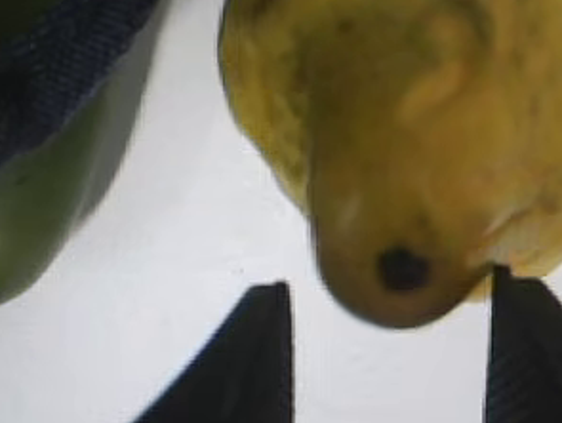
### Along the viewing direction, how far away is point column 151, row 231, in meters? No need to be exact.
0.21 m

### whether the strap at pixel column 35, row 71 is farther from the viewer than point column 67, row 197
No

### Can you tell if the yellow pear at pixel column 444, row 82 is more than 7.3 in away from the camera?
No

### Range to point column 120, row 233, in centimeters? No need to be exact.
21 cm

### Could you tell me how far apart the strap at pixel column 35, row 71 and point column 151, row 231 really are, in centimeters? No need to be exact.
7 cm

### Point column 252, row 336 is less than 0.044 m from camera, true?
No

